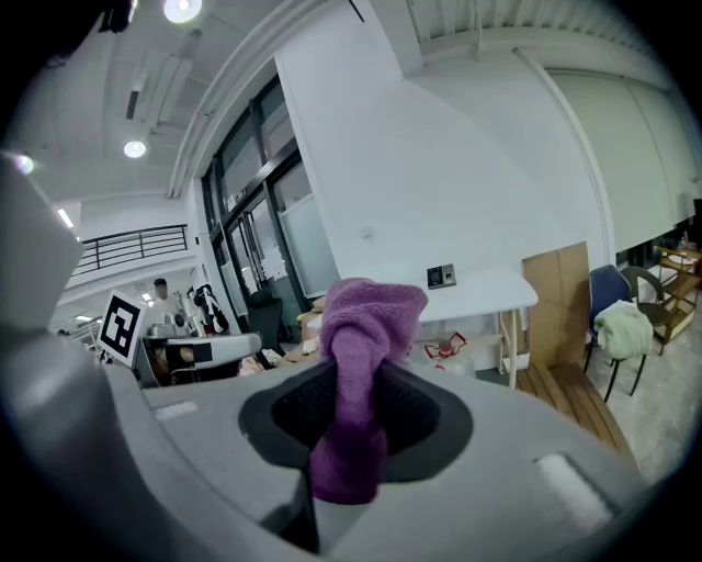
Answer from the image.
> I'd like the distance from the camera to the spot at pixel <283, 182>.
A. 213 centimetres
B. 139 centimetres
A.
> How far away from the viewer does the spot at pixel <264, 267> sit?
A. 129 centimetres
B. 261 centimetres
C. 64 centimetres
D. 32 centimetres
B.
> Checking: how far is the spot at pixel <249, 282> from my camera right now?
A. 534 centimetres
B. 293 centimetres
B.
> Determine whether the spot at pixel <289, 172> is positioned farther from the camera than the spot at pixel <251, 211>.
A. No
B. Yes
A.
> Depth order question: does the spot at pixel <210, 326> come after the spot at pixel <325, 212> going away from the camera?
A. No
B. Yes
B.
